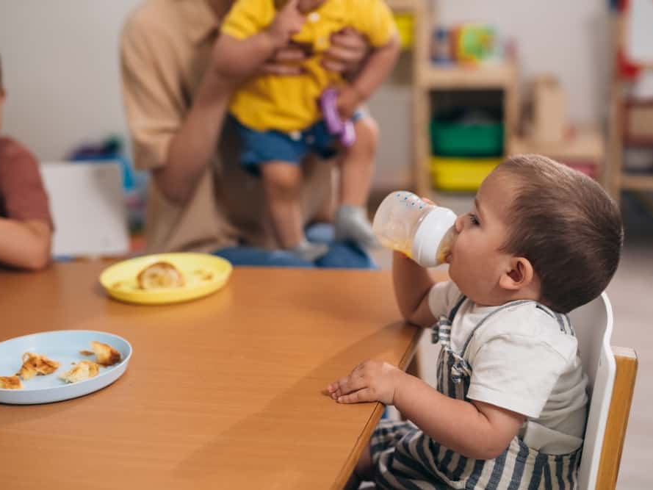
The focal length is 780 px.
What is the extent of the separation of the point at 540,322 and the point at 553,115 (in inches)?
105

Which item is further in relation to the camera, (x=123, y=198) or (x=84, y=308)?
(x=123, y=198)

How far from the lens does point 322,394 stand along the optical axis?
0.87 m

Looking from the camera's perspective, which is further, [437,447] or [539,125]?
[539,125]

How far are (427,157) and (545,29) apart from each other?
0.82 m

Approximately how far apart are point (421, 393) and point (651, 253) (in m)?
2.81

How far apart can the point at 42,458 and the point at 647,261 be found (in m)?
2.96

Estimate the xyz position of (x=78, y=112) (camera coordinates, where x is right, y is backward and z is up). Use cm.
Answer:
(-126, -396, 67)

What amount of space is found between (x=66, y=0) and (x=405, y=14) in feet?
5.44

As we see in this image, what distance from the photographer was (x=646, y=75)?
3239mm

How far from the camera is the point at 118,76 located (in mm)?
3863

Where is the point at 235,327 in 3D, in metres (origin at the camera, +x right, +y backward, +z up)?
(-0.13, -1.08, -0.11)

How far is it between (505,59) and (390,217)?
9.31 ft

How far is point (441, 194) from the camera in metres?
3.70

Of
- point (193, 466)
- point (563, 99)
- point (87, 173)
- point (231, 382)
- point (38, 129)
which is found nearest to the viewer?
point (193, 466)

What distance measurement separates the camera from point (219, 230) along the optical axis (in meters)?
1.75

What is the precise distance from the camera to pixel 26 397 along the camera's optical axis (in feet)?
2.81

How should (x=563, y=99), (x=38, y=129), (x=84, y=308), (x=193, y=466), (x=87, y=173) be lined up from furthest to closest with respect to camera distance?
(x=38, y=129) > (x=563, y=99) > (x=87, y=173) > (x=84, y=308) > (x=193, y=466)

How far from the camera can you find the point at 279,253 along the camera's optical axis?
5.26ft

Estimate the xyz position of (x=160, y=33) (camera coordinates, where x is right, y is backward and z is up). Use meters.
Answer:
(-0.36, -1.69, 0.46)

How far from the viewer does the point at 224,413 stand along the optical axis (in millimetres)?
830

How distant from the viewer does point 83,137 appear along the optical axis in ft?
13.1

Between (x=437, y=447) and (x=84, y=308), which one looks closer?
(x=437, y=447)
